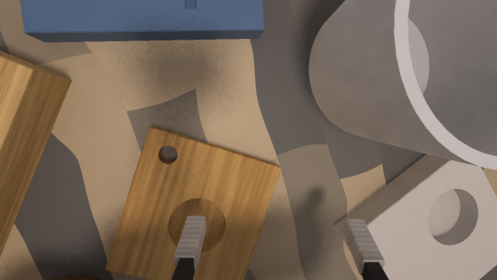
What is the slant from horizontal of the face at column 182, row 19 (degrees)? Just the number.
0
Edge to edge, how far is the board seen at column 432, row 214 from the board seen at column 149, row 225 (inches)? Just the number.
1.9
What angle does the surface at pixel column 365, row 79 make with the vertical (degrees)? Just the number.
3
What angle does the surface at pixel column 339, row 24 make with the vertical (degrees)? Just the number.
4
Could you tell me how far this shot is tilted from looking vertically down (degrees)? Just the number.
10
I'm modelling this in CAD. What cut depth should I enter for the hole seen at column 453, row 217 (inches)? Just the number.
0.5
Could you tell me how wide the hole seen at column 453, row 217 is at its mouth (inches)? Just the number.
1.4
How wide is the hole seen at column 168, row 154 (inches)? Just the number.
0.4
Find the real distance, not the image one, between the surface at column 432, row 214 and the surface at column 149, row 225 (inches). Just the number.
6.8
